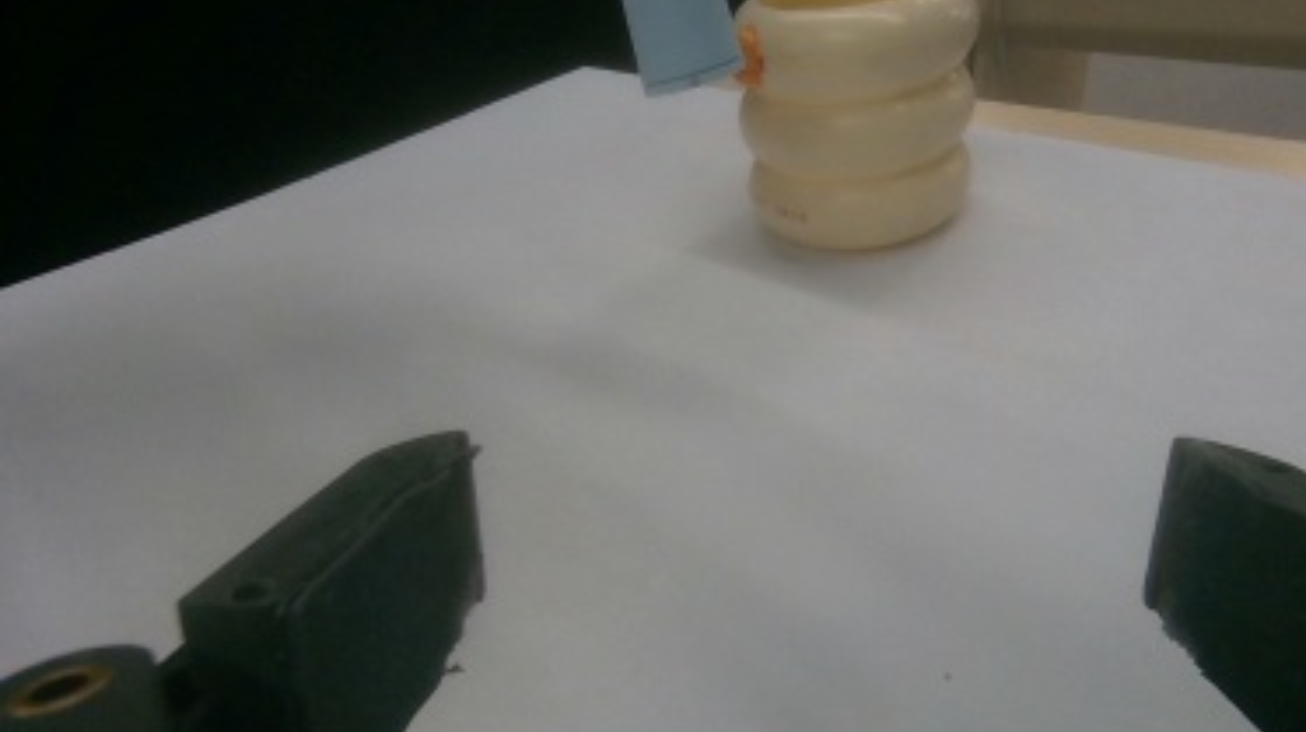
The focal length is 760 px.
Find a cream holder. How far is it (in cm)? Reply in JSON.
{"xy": [859, 103], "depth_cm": 30.1}
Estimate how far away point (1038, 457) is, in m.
0.23
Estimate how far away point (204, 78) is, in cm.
52.4
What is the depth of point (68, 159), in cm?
49.9
